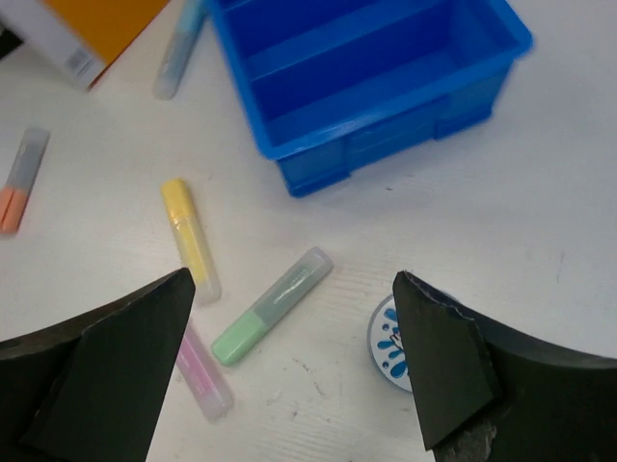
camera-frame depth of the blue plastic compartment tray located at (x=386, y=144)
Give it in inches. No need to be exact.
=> about 12 inches
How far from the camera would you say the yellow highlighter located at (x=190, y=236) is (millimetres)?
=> about 326 millimetres
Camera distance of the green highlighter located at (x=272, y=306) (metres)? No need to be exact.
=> about 0.30 metres
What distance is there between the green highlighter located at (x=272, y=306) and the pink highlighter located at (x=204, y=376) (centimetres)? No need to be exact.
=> about 8 centimetres
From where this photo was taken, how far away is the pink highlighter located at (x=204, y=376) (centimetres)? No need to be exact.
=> about 29 centimetres
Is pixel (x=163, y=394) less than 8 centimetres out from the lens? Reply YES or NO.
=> NO
